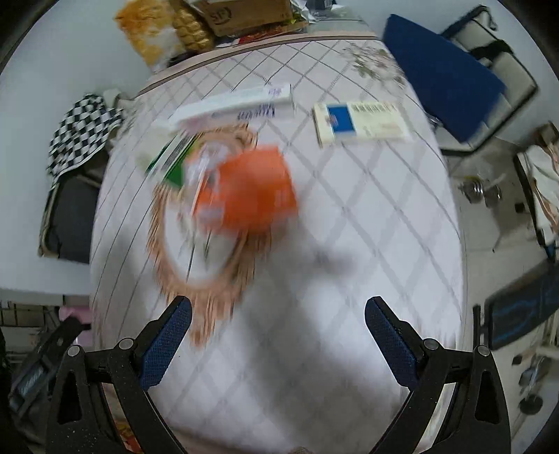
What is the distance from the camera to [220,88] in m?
0.34

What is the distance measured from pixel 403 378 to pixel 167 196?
1.185ft

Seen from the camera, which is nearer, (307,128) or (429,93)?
(307,128)

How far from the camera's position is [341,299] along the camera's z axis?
0.23m

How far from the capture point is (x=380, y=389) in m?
0.20

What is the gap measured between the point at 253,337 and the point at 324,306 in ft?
0.31

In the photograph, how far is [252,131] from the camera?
11.68 inches

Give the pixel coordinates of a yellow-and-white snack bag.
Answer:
(146, 31)

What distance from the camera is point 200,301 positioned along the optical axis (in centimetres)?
26.9

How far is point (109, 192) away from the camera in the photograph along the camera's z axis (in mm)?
368

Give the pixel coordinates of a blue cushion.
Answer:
(440, 73)

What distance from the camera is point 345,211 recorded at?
0.804 ft

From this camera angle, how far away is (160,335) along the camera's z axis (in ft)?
0.25

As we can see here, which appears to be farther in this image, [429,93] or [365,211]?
[429,93]

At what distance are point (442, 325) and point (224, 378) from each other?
29.2 cm

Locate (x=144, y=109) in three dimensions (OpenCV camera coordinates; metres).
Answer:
(-0.337, -0.327, 0.402)

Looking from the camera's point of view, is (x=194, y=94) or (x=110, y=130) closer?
(x=194, y=94)

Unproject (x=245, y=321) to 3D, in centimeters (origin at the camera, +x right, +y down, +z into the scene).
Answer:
(-3.8, 10.3, 25.0)

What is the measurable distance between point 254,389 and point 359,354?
0.14 meters
